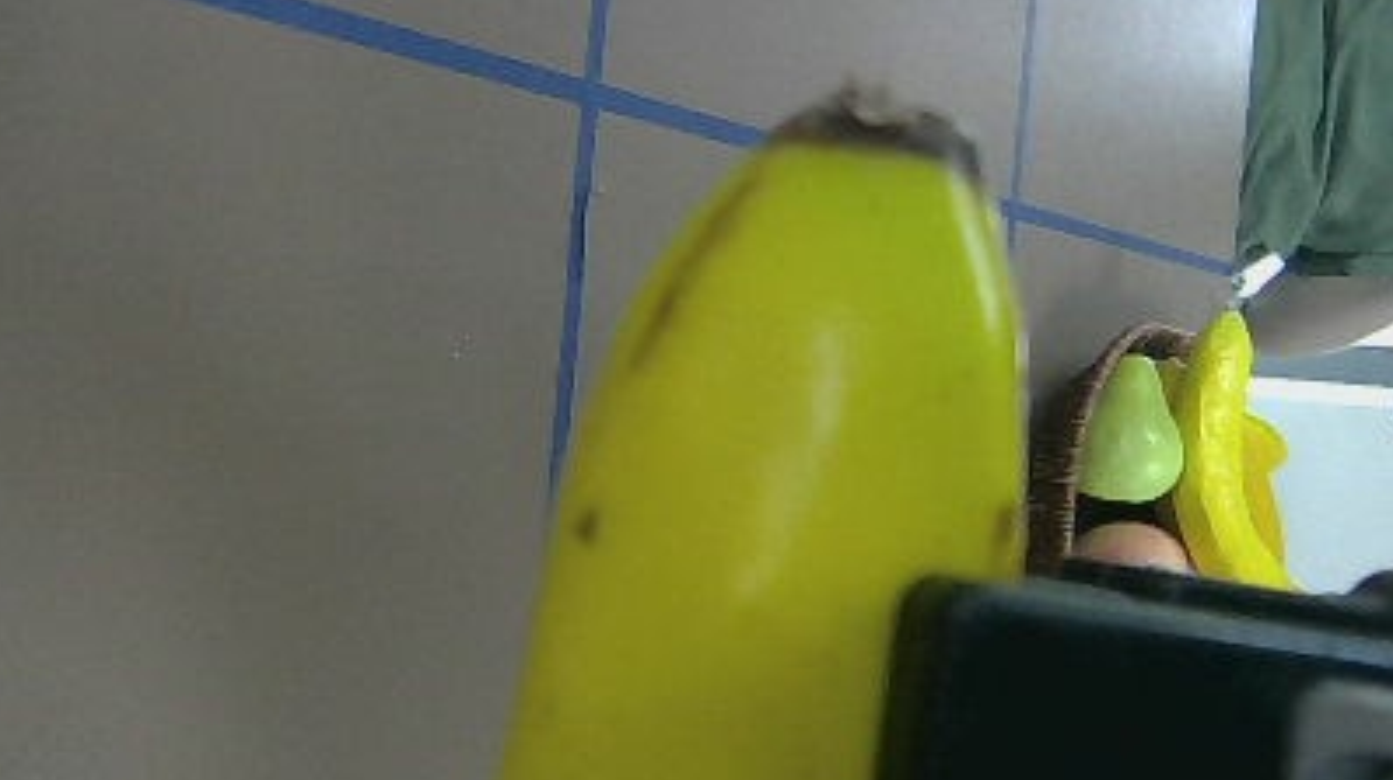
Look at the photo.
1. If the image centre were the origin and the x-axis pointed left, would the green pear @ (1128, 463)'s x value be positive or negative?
Negative
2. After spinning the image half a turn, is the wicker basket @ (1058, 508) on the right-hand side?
No
